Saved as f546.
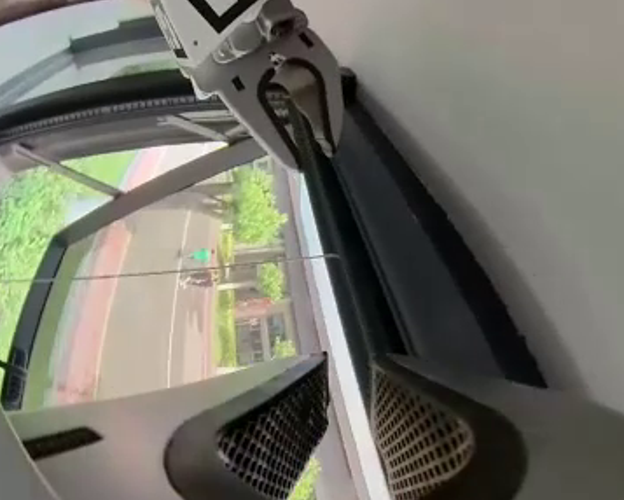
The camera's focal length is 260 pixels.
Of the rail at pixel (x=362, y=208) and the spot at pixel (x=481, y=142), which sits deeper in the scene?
the rail at pixel (x=362, y=208)
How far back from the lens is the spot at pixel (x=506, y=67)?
approximately 137 mm
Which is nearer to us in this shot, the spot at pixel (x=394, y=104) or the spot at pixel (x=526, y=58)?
the spot at pixel (x=526, y=58)
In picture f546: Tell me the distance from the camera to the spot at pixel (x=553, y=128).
approximately 117 mm
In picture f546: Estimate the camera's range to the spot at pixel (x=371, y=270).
approximately 210 mm
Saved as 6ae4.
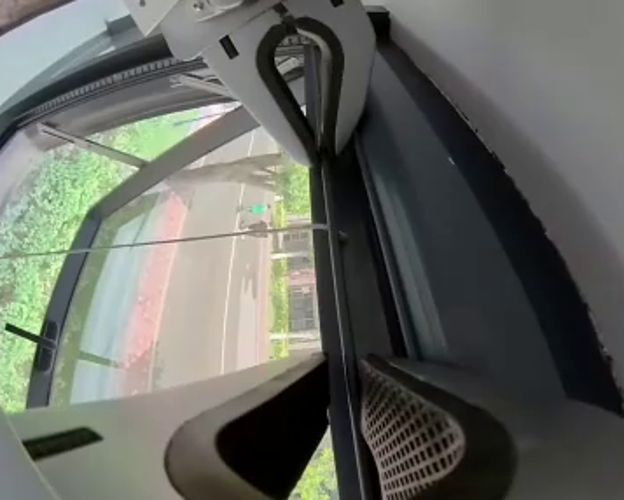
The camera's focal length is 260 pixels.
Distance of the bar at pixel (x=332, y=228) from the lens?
approximately 138 mm
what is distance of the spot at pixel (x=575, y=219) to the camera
approximately 95 mm
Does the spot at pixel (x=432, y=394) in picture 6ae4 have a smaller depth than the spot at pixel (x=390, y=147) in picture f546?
yes
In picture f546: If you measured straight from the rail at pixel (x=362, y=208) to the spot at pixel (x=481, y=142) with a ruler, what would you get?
approximately 125 mm
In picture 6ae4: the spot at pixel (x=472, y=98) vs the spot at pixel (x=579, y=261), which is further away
the spot at pixel (x=472, y=98)
